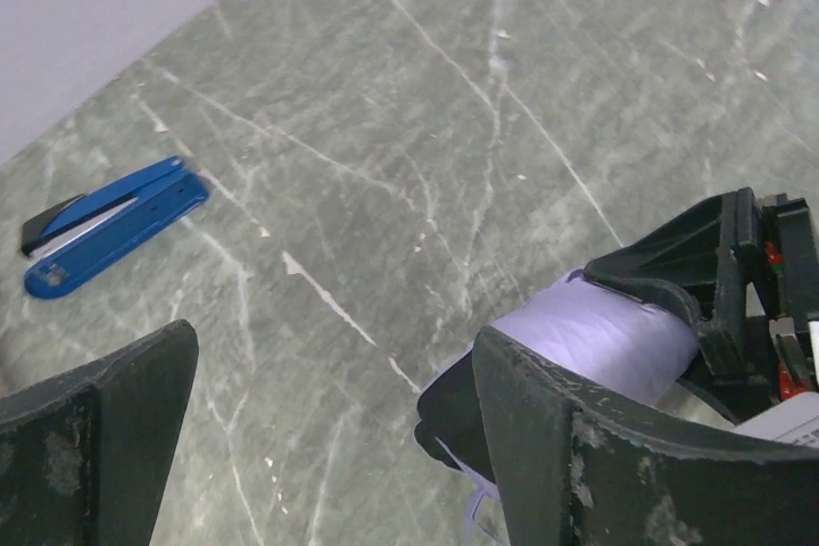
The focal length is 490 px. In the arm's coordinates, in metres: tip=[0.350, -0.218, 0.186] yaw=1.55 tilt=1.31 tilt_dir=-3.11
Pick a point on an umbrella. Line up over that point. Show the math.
Umbrella: at (613, 334)
Where the gripper would land: (395, 417)
Offset right in the image ≈ 0.112 m
Offset up in the image ≈ 0.025 m
Image right, in the arm's axes = (cos(yaw), sin(yaw)) = (cos(1.55), sin(1.55)) = (0.021, 1.000)
Image up, in the arm's axes = (-sin(yaw), cos(yaw)) = (-1.000, 0.021)
Move = offset right × image right + offset up × image up = 0.112 × (0.021, 1.000) + 0.025 × (-1.000, 0.021) = (-0.023, 0.113) m
New position = tip + move = (0.350, -0.218) + (-0.023, 0.113) = (0.327, -0.105) m
Length of the move = √((-0.023)² + 0.113²) = 0.115 m
Lined up before the move (within 0.02 m)? 0.115 ≥ 0.02, so no
